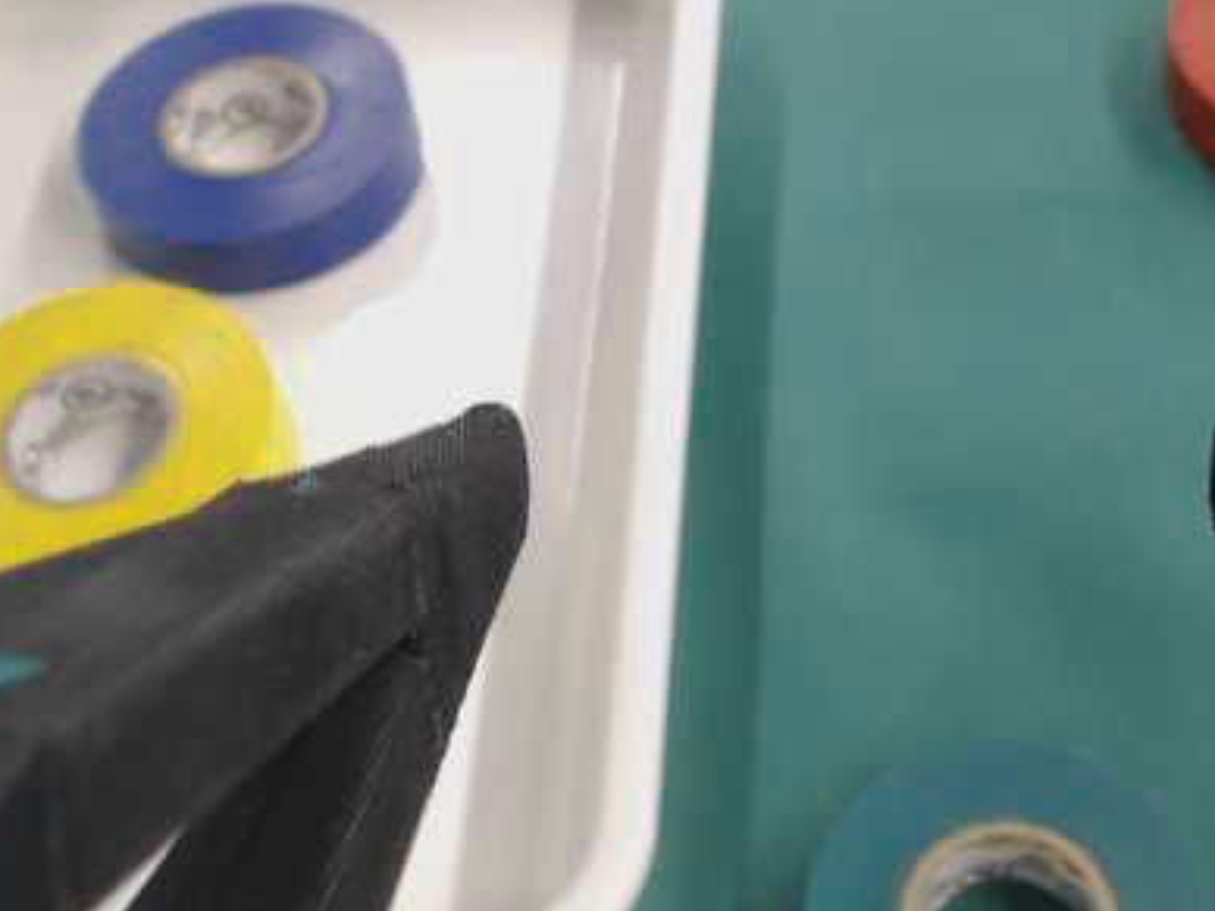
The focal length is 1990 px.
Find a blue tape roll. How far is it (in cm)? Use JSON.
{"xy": [252, 145], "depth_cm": 46.9}
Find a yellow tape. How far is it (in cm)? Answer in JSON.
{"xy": [155, 342], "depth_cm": 41.8}
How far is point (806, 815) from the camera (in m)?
0.38
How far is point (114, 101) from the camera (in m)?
0.46
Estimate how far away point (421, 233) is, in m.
0.46
